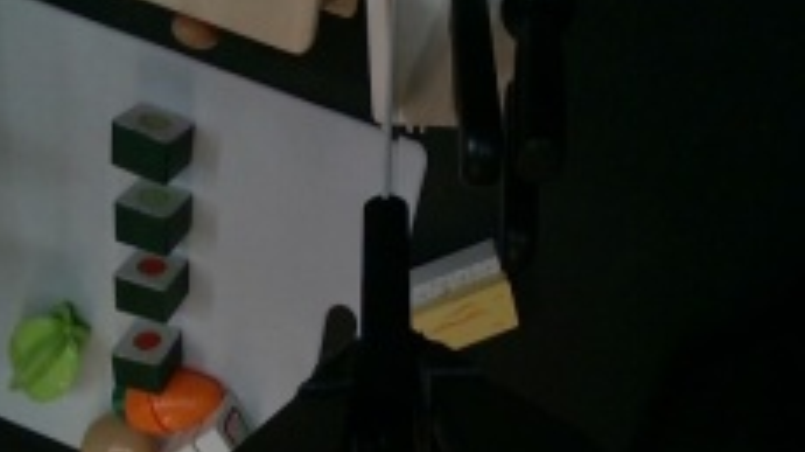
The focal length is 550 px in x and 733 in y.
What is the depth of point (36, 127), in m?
0.37
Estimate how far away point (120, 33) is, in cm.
33.9
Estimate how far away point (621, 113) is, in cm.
30.8
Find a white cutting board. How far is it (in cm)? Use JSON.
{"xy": [12, 99], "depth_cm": 36.7}
